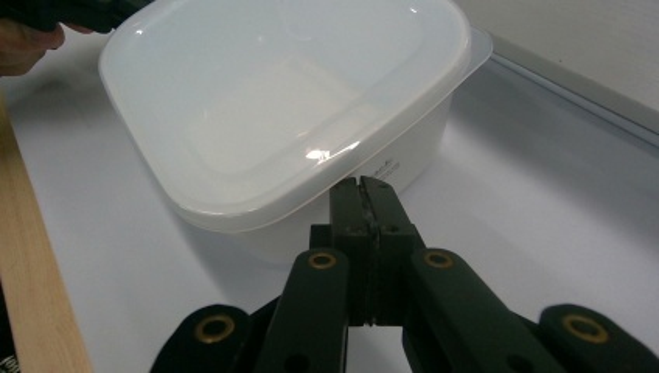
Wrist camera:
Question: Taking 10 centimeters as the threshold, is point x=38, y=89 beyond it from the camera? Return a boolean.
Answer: true

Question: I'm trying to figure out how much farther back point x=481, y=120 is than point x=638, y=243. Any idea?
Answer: Point x=481, y=120 is farther by 3.7 centimeters.

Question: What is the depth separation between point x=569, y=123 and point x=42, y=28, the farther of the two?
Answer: By about 3.3 centimeters.

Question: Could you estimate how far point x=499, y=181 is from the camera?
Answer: Maybe 15.2 centimeters.

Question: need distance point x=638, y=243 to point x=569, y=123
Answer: It's about 5.9 centimeters.

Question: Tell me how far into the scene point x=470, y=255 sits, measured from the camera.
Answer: It's 13.9 centimeters away.

